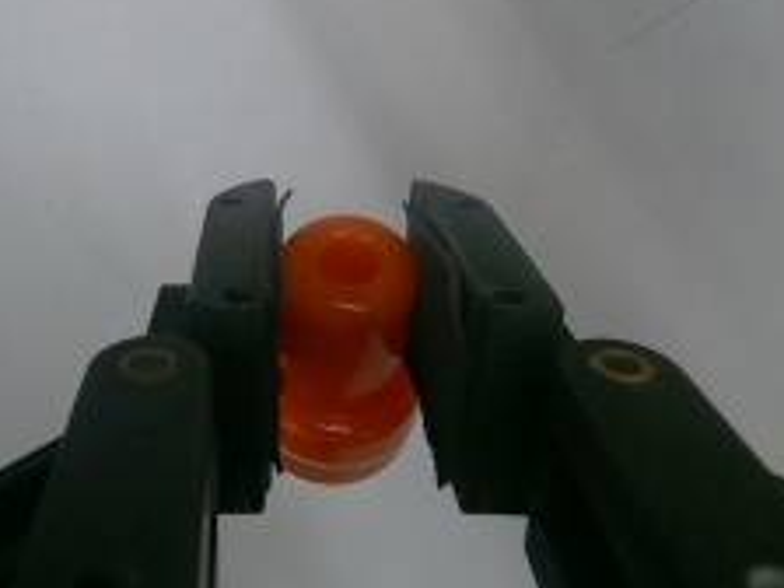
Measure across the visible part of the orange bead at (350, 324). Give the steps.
Real size ≈ 3.8 cm
Edges: (350, 215), (350, 481)
Apparent size = 481 − 215 = 266 px
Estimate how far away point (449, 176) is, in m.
0.19
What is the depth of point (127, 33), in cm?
20.3
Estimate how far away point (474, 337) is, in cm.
7.7
